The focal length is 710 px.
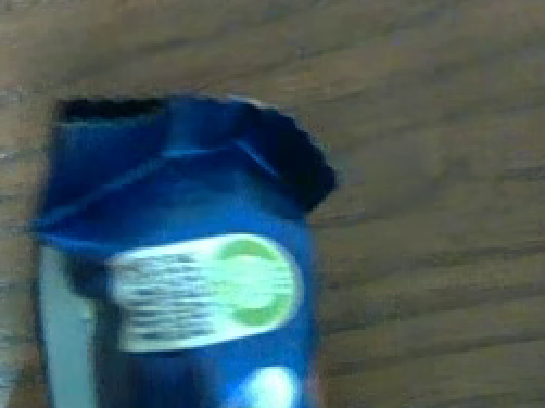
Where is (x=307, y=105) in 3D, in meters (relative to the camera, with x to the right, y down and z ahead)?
(0.004, -0.013, 0.096)

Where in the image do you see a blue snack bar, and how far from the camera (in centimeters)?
(189,350), 7.2 centimeters

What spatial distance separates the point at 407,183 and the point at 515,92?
1.8 centimetres

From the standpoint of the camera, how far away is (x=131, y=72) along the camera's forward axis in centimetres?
9.3

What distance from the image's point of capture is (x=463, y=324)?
9.8cm

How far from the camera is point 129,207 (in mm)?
74

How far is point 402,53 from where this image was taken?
96 millimetres

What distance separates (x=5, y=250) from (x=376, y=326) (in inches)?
2.03

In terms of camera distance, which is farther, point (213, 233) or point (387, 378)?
point (387, 378)

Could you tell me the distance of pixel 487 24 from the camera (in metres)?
0.10

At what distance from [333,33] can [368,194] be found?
0.02 m

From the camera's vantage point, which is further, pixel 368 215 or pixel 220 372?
pixel 368 215

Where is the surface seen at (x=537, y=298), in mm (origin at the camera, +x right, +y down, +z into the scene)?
(34, 13, 99)

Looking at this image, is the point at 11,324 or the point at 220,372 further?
the point at 11,324

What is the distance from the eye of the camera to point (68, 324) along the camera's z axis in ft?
0.25

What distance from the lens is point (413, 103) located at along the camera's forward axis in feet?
0.32

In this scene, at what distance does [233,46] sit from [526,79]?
1.48 inches

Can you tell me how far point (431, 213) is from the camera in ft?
0.32
